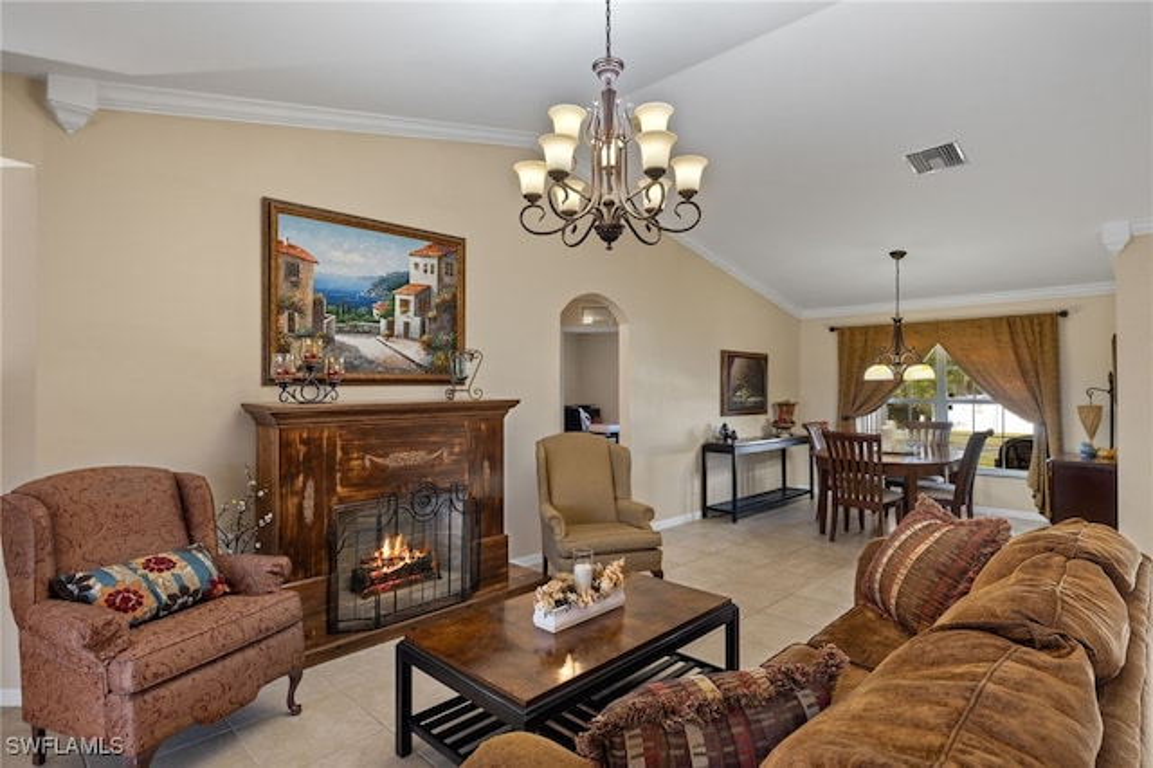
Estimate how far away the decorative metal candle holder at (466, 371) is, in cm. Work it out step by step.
Opposite edges: (468, 348), (468, 399)
Physical size ≈ 34.6 cm
Size in the image = 399 - 348 = 51 px
Focal length ≈ 590 px
Distance from the camera = focal length · physical size / size in the image = 590 · 34.6 / 51 = 400.3 cm
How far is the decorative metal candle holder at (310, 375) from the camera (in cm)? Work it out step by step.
Opposite edges: (276, 378), (342, 378)
Physical size ≈ 36.6 cm
Size in the image = 342 - 276 = 66 px
Distance from the camera = focal length · physical size / size in the image = 590 · 36.6 / 66 = 327.2 cm
